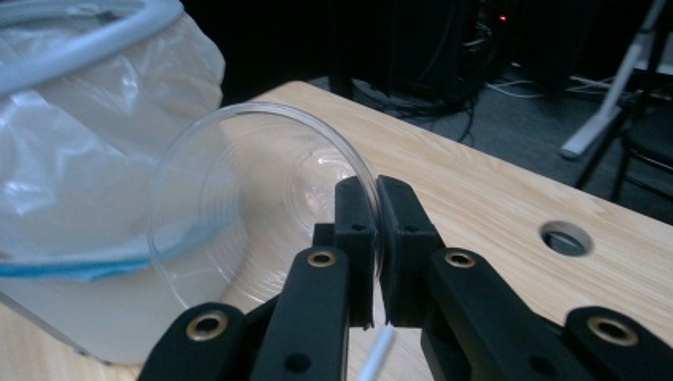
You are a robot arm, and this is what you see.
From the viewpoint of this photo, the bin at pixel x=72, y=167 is 166mm away.
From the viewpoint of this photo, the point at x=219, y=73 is 250mm away.
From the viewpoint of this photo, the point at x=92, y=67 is 158mm away.
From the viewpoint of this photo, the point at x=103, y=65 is 163mm away.
